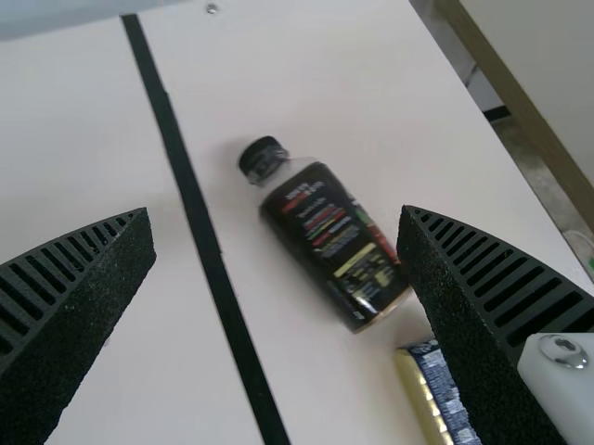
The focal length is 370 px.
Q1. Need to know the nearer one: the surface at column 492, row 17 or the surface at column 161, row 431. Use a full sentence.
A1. From the camera's viewpoint, the closer of the surface at column 492, row 17 and the surface at column 161, row 431 is the surface at column 161, row 431.

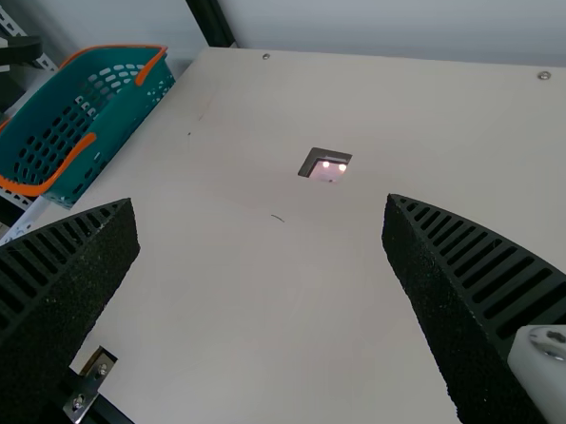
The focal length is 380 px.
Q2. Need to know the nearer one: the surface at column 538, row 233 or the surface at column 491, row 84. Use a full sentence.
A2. From the camera's viewpoint, the closer of the surface at column 538, row 233 and the surface at column 491, row 84 is the surface at column 538, row 233.

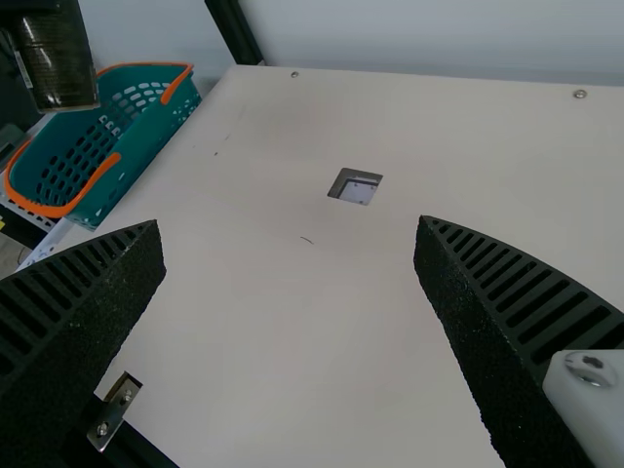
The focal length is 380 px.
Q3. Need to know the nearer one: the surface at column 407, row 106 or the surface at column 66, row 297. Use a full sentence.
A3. From the camera's viewpoint, the closer of the surface at column 407, row 106 and the surface at column 66, row 297 is the surface at column 66, row 297.

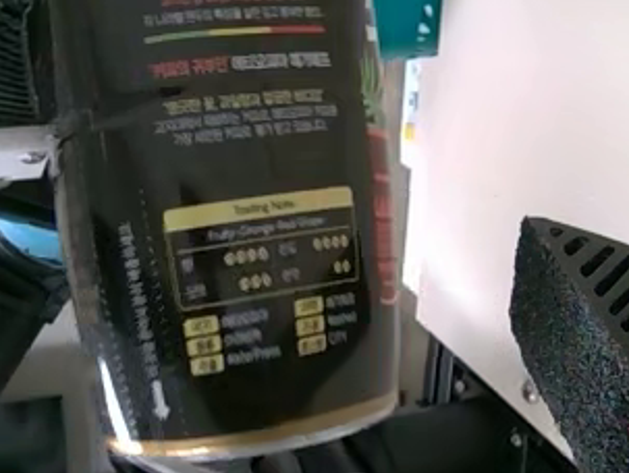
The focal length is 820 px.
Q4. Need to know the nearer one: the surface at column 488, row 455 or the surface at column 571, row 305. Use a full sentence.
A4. From the camera's viewpoint, the closer of the surface at column 488, row 455 and the surface at column 571, row 305 is the surface at column 571, row 305.

